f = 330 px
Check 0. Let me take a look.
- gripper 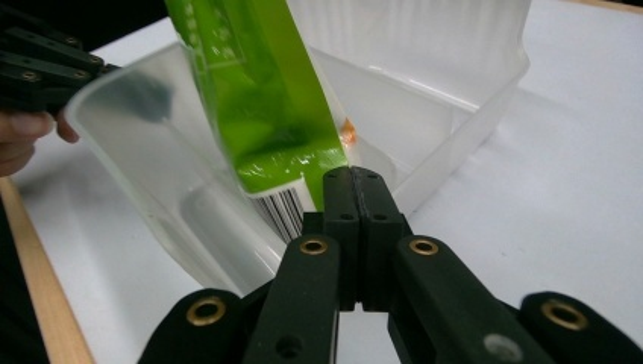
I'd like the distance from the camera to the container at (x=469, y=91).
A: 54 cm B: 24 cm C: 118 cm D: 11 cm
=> B
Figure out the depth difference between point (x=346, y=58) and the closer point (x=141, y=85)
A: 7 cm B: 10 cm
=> B
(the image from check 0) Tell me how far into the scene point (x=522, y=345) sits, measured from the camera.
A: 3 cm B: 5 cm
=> B
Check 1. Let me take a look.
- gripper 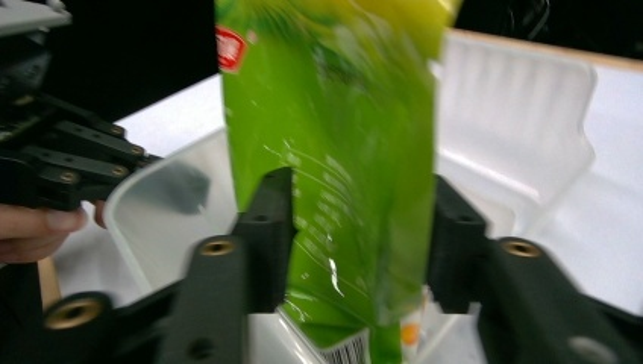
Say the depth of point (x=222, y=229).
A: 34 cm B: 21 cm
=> B
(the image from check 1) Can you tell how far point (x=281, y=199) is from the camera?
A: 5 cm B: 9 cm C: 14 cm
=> B
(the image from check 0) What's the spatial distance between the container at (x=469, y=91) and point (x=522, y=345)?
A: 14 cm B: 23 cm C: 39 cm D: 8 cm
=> B
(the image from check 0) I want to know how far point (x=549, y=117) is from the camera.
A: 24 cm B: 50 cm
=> A
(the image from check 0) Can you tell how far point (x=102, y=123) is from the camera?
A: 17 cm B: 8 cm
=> A
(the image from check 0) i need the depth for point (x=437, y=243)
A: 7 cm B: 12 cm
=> A
